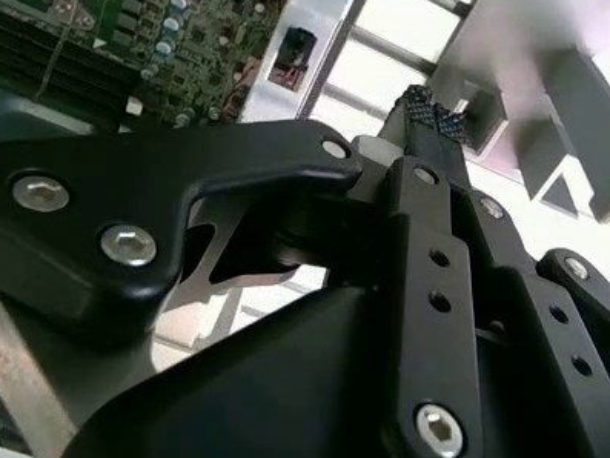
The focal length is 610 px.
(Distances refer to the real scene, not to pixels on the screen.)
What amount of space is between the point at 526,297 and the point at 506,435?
24 millimetres

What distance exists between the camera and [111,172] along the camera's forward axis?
0.281ft

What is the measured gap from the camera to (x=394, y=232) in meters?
0.10

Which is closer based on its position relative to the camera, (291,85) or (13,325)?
(13,325)

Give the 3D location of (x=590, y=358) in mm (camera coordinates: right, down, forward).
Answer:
(40, 18, 84)

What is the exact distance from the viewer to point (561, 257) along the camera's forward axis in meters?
0.11

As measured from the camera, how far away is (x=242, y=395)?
0.221 ft

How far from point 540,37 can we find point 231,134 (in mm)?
279

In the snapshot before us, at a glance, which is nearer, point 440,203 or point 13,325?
point 13,325

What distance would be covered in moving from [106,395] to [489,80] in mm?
320

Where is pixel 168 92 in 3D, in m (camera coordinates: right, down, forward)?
(-0.079, -0.080, 0.360)

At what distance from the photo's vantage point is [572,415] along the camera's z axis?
72mm

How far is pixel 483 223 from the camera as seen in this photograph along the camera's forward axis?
0.12 meters

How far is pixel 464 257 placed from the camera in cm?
9.6

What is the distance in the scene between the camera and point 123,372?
7.5cm

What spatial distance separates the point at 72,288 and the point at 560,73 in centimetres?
32.7

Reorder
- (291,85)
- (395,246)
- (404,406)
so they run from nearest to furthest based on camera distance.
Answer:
1. (404,406)
2. (395,246)
3. (291,85)

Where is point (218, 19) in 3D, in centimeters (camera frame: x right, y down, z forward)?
(-4.6, -11.4, 32.9)

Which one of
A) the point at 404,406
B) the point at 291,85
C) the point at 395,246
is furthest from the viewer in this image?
the point at 291,85

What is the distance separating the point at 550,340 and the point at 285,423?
0.133 feet

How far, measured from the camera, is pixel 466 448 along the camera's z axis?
64 millimetres

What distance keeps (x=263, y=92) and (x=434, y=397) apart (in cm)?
13.9
